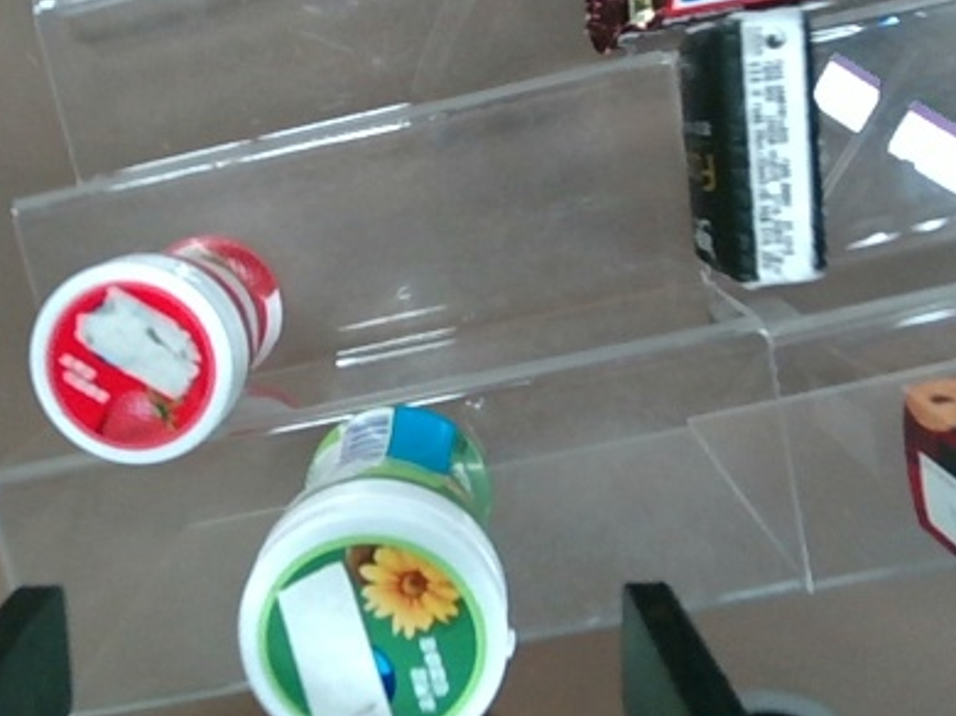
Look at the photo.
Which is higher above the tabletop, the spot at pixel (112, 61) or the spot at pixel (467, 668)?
It's the spot at pixel (467, 668).
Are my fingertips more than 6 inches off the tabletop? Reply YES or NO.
YES
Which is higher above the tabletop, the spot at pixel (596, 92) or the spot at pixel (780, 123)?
The spot at pixel (780, 123) is higher.
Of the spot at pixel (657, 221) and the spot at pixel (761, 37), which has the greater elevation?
It's the spot at pixel (761, 37).
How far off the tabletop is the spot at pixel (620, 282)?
It's 0.6 inches up.
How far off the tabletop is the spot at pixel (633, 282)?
Its height is 0.6 inches.
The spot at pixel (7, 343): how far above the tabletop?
It's 0.0 inches up.
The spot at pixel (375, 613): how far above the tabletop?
It's 9.2 inches up.
